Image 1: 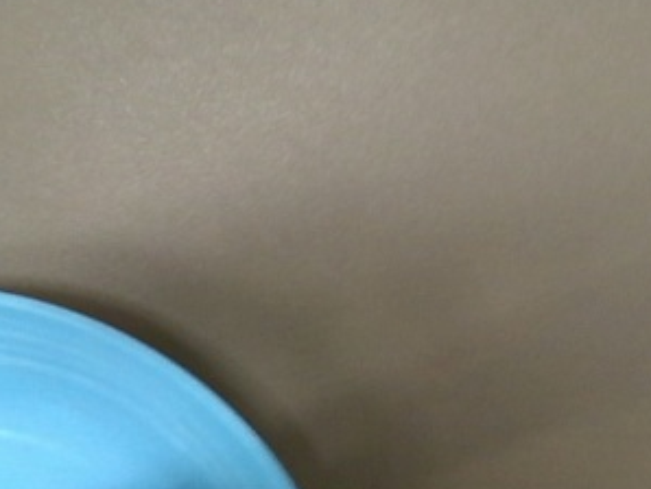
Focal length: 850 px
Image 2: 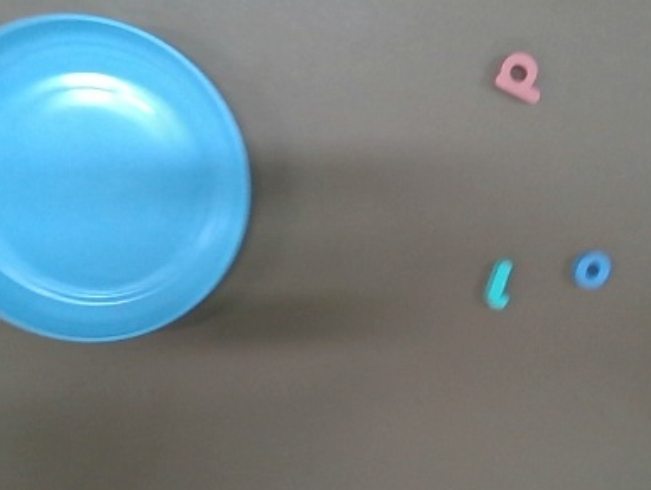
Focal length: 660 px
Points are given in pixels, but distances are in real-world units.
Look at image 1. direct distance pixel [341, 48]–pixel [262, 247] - 5.3 cm.
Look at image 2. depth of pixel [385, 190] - 43.6 cm.
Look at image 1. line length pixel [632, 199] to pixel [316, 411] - 9.8 cm.
